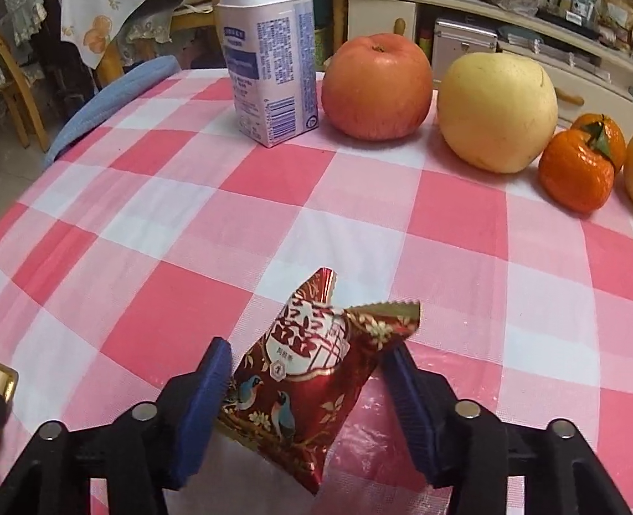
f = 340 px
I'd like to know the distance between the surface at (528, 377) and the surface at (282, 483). approximately 10.4 centimeters
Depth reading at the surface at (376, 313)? approximately 10.3 centimeters
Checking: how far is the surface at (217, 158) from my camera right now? approximately 21.6 centimeters
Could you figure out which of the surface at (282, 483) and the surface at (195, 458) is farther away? the surface at (282, 483)
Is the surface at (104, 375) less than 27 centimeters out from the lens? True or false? true
